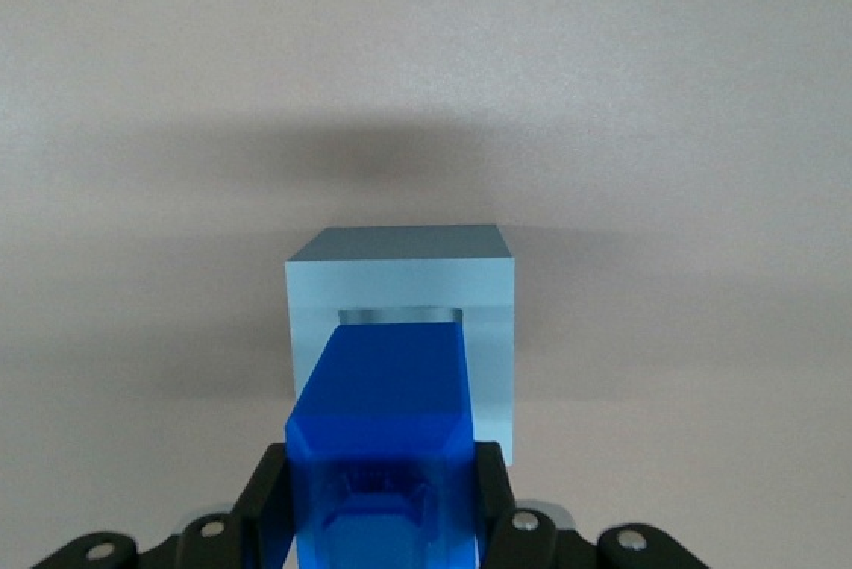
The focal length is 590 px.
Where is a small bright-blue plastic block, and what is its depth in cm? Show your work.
Position in the image: (385, 460)
Edge pixels: (289, 462), (475, 455)
Size in the image = √((475 − 289)² + (462 − 455)²) = 186 px
Actual size ≈ 4.5 cm
Depth = focal length × actual size / size in the image = 590 × 4.5 / 186 = 14.3 cm
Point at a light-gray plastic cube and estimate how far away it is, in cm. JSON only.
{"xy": [400, 289], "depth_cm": 23.3}
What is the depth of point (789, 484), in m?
0.334
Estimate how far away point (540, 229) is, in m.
0.307
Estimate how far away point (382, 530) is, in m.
0.126
